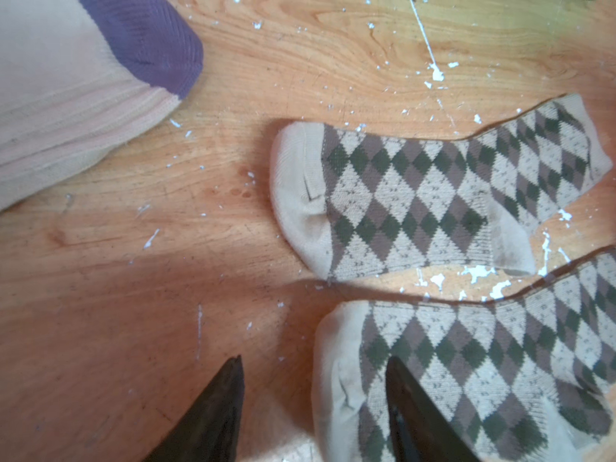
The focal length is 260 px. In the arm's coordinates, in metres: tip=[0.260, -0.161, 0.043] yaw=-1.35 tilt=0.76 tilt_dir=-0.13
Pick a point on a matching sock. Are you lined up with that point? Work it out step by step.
Matching sock: at (58, 77)
Where the gripper would land, going straight down: (291, 353)
Error right in the picture ≈ -0.106 m
Error up in the picture ≈ 0.111 m
Picture right, in the arm's axes = (cos(yaw), sin(yaw)) = (cos(-1.35), sin(-1.35)) = (0.219, -0.976)
Picture up, in the arm's axes = (-sin(yaw), cos(yaw)) = (0.976, 0.219)
Move = error right · picture right + error up · picture up = -0.106 · (0.219, -0.976) + 0.111 · (0.976, 0.219) = (0.085, 0.128) m
New position = tip + move = (0.260, -0.161) + (0.085, 0.128) = (0.345, -0.033) m
Length of the move = √(0.085² + 0.128²) = 0.154 m
Lined up (within 0.02 m)? 0.154 ≥ 0.02, so no
